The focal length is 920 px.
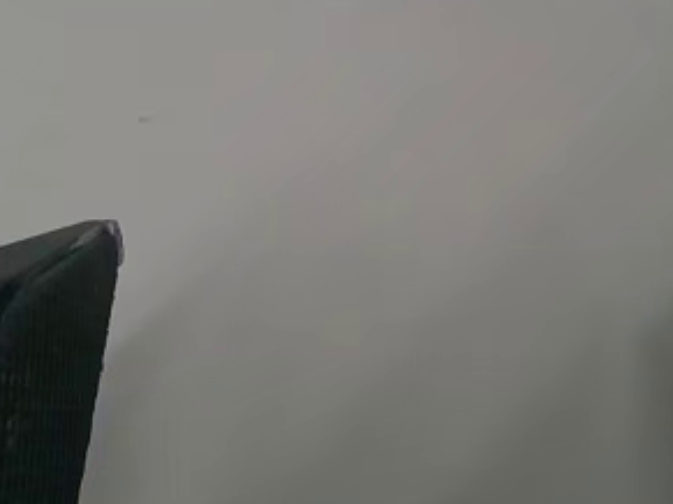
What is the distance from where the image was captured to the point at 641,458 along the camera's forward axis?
12.8 centimetres

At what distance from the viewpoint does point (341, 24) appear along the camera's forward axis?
6.82 inches

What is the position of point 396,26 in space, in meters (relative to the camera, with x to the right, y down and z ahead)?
(0.012, -0.043, 0.172)

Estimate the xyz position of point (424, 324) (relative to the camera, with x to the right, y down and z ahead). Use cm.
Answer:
(1.3, 1.1, 14.0)

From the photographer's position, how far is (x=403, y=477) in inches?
5.11

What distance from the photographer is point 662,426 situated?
129 mm

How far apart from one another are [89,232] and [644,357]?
0.08 m

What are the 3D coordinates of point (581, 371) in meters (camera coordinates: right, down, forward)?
(0.036, 0.017, 0.135)

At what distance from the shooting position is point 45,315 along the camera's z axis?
0.08 meters

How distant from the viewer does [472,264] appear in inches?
5.70

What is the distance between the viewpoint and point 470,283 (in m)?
0.14

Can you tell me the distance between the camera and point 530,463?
0.13 meters

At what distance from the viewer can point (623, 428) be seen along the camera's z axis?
13.0cm
